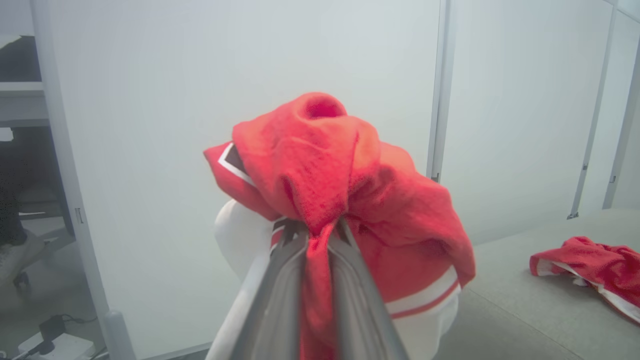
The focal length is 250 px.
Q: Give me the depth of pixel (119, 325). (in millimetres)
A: 525 millimeters
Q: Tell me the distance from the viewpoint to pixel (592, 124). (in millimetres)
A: 1009 millimeters
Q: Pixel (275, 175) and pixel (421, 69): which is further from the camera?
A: pixel (421, 69)
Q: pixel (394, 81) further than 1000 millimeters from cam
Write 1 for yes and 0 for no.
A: 0
